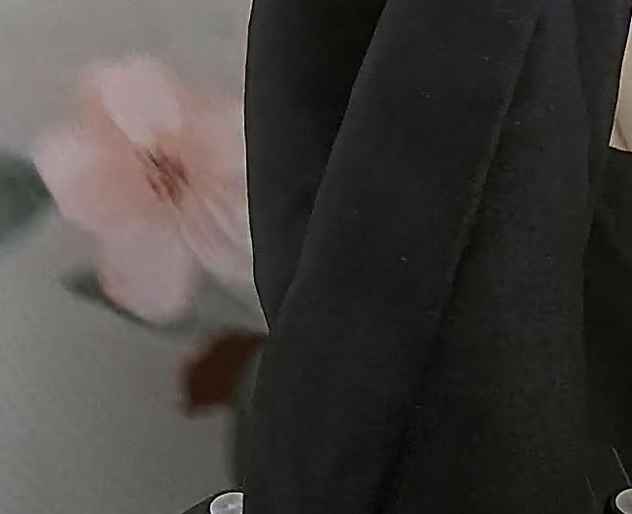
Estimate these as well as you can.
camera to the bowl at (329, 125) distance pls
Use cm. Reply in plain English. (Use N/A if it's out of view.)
N/A

Say the depth of the point at (15, 1). Use cm. Reply in plain English.
The point at (15, 1) sits 37.9 centimetres from the camera.

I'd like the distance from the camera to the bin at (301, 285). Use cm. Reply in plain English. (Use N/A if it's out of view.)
N/A

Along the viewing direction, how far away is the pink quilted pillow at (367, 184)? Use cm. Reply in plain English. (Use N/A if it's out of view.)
N/A

